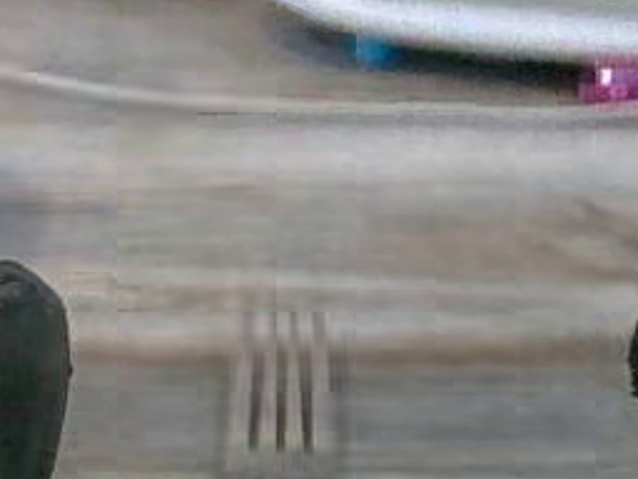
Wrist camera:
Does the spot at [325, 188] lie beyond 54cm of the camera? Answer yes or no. no
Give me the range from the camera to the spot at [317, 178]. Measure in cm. about 31.1cm
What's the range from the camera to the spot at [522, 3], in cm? about 38.7cm
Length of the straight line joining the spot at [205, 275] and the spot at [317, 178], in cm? about 6.7cm
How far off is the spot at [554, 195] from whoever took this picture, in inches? about 12.2in
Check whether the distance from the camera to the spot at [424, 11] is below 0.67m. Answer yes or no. yes
